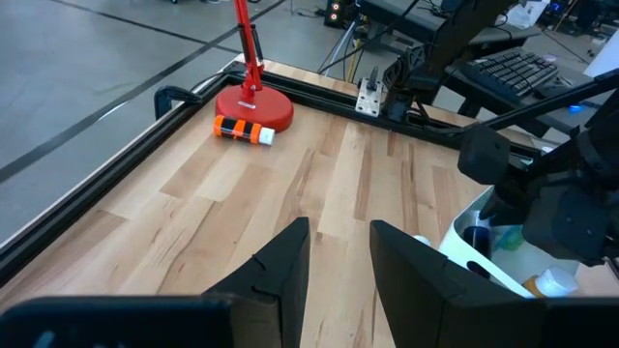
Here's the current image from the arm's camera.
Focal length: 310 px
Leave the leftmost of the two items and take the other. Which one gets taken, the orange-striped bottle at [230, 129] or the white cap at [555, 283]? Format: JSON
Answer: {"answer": "the white cap"}
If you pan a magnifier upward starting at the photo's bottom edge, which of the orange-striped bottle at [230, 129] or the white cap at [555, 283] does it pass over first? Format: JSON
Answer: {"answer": "the white cap"}
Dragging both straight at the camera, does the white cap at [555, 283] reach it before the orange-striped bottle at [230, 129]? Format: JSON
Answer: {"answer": "yes"}
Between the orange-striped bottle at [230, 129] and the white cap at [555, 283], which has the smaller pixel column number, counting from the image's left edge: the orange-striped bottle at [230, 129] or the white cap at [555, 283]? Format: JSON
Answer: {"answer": "the orange-striped bottle"}
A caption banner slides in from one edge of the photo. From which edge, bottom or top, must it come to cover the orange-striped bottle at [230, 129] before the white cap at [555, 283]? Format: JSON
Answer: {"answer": "top"}
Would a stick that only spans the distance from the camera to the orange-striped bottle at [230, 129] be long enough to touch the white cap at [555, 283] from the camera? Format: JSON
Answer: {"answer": "yes"}
